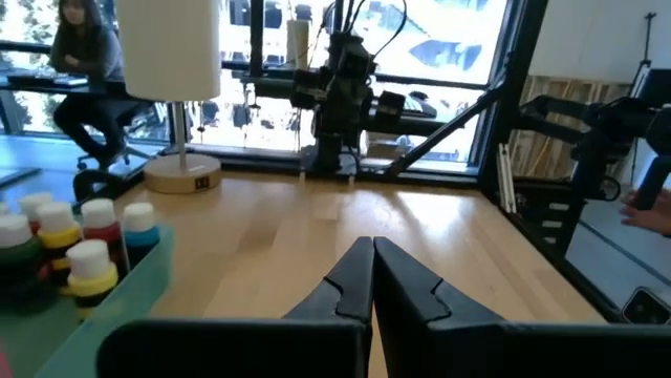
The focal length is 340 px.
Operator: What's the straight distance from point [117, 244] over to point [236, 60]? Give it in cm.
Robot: Estimated: 307.6 centimetres.
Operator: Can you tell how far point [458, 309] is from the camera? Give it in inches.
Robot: Close to 2.4 inches.
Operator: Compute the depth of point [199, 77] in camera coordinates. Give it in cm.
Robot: 56.8 centimetres or so.
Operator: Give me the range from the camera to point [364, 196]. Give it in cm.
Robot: The depth is 68.7 centimetres.
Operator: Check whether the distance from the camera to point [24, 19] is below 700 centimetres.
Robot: yes
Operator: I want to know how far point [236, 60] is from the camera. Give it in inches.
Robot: About 121.2 inches.
